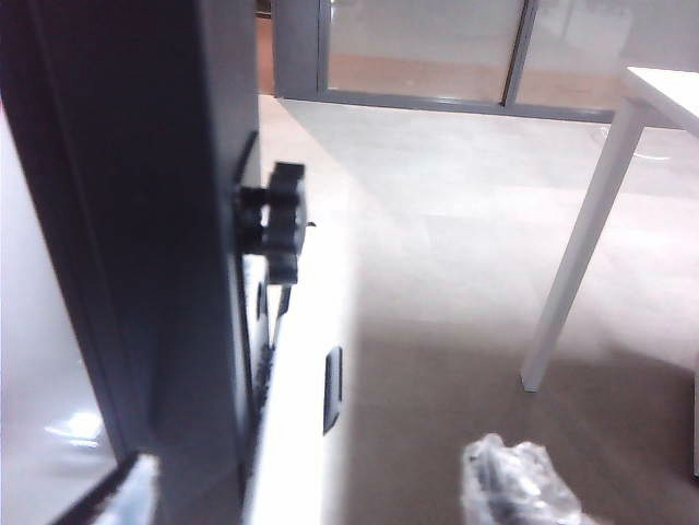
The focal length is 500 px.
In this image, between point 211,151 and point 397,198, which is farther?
point 397,198

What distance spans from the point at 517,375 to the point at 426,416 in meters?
0.28

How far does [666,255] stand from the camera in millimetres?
1757

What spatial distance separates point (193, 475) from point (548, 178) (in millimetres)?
2312

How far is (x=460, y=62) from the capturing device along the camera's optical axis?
8.622 feet

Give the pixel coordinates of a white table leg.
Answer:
[580,241]

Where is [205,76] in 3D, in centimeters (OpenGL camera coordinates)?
(-1.9, 2.4, -6.5)

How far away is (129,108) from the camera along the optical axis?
2.65 inches

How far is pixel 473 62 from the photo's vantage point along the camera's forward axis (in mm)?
2629

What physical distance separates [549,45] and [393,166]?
1.16 meters

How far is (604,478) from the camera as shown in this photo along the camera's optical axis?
105.9 cm

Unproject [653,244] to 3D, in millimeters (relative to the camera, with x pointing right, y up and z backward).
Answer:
(1077, 59, -1806)

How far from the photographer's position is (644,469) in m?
1.08

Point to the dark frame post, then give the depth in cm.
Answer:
(165, 219), 7.7 cm

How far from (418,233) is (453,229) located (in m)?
0.14

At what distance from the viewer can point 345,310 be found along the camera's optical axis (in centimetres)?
142.3

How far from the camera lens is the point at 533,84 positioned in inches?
105.98

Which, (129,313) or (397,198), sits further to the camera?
(397,198)

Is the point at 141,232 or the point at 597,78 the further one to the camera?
the point at 597,78
